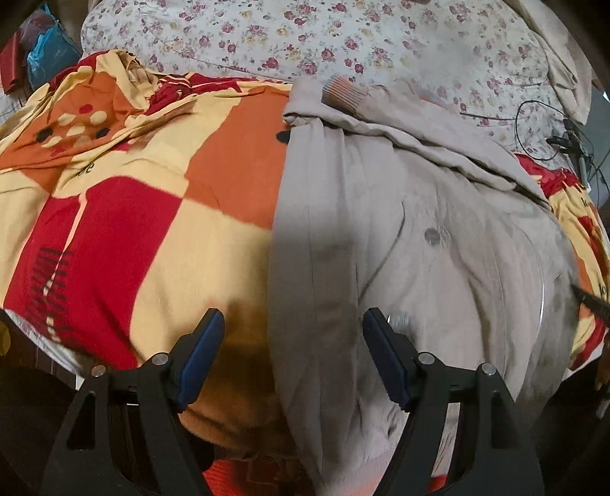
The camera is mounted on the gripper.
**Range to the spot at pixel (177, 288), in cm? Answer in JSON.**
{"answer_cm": 13.6}

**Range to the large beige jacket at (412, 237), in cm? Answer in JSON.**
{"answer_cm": 15.7}

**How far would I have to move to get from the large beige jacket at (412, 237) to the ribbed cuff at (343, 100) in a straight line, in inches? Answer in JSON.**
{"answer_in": 7.2}

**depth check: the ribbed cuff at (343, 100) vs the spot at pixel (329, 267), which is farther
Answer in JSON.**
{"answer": "ribbed cuff at (343, 100)"}

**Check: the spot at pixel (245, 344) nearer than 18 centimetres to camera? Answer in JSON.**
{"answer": true}

